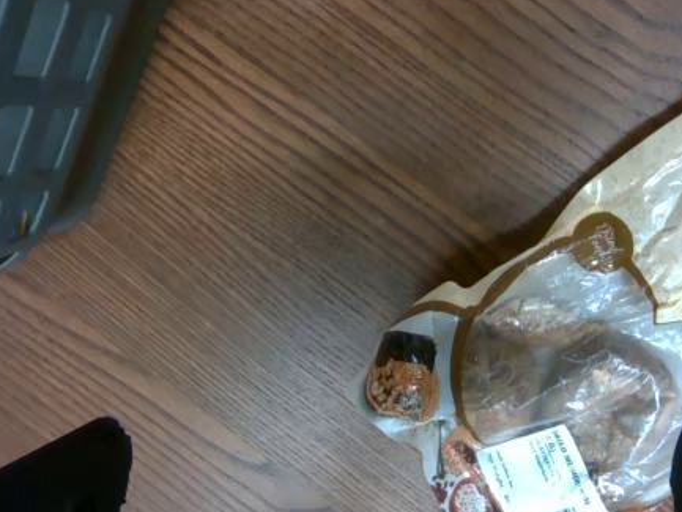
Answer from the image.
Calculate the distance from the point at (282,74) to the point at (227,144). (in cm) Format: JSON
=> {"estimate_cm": 4.1}
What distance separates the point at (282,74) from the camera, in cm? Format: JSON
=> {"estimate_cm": 22.9}
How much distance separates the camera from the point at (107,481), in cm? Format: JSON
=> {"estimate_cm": 9.0}
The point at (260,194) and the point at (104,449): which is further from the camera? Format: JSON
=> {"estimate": "point at (260,194)"}
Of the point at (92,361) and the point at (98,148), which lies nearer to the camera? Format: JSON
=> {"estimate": "point at (98,148)"}
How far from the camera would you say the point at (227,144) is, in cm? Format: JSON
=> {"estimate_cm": 24.3}
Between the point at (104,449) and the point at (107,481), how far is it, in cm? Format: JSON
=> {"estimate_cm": 0.7}
